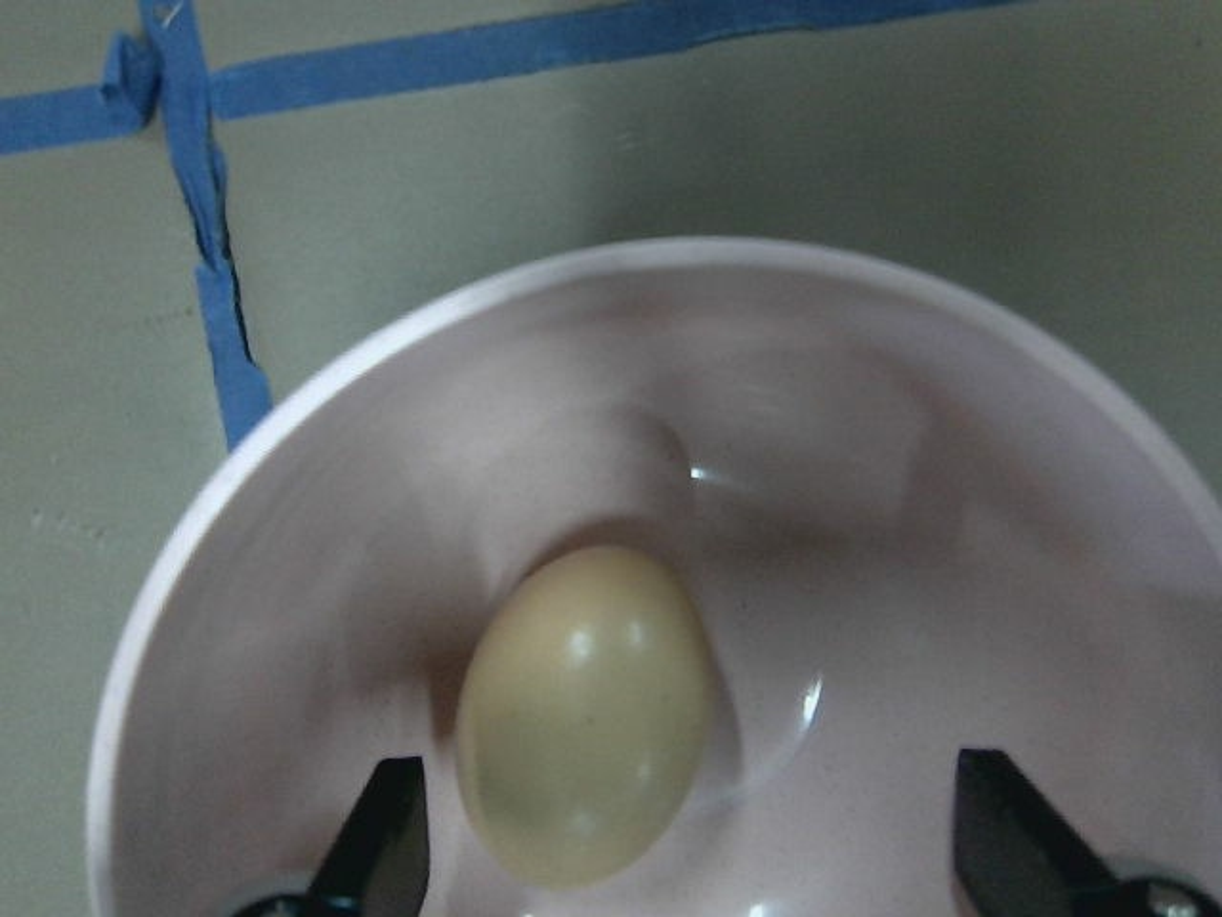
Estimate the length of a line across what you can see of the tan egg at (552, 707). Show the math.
Physical span ≈ 4.3 cm
Opposite edges: (465, 683), (704, 751)
Apparent span = √((704 - 465)² + (751 - 683)²) = 248 px
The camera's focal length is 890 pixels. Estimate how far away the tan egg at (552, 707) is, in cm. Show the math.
Distance from the camera = focal length × physical span / apparent span = 890 × 4.3 / 248 = 15.4 cm
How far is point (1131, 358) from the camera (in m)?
0.176
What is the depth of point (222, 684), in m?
0.117
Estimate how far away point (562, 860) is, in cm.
14.7
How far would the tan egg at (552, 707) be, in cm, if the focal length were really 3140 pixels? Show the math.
Distance from the camera = focal length × physical span / apparent span = 3140 × 4.3 / 248 = 54.4 cm
